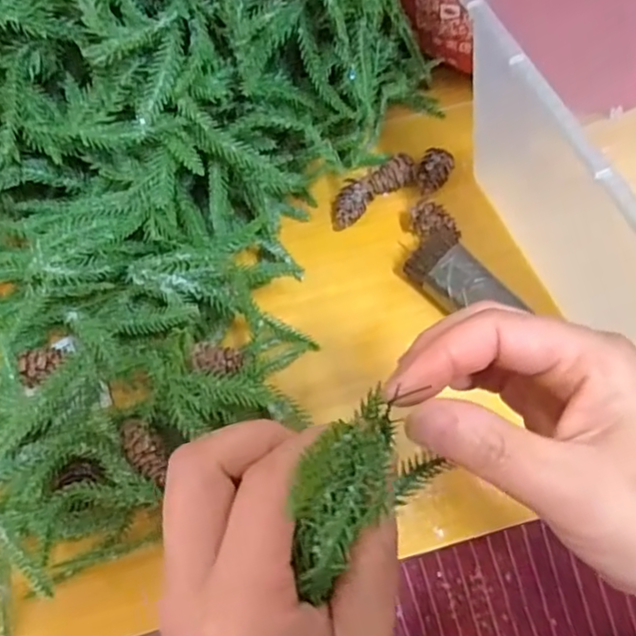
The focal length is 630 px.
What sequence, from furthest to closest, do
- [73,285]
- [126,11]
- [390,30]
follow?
[390,30]
[73,285]
[126,11]

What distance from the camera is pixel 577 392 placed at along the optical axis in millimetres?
190

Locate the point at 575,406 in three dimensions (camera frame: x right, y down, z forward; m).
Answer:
(0.078, 0.027, 0.190)

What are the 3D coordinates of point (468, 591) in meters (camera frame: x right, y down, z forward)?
(0.093, 0.169, 0.385)

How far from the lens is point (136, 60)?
332mm

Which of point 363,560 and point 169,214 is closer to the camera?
point 363,560

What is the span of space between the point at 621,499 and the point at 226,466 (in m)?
0.11

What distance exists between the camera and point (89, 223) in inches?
14.40

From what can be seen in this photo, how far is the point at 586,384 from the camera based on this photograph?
18.8 centimetres

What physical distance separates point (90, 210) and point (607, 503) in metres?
0.32

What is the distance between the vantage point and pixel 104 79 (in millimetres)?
330

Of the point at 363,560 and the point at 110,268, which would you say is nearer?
the point at 363,560

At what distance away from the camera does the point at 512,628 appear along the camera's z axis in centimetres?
37.4

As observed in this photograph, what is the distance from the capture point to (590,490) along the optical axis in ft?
0.57

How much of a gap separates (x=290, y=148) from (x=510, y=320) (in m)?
0.25

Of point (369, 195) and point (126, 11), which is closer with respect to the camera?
point (126, 11)

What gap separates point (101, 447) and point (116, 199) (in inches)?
5.74

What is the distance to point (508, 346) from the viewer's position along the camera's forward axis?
0.644 feet

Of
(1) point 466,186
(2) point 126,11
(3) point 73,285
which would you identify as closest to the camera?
(2) point 126,11

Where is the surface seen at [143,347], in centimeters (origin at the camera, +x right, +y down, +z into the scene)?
(-9.7, 1.7, 34.6)

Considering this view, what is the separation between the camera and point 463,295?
1.247 ft

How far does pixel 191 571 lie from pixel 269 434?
0.04 metres

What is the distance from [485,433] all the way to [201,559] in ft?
0.28
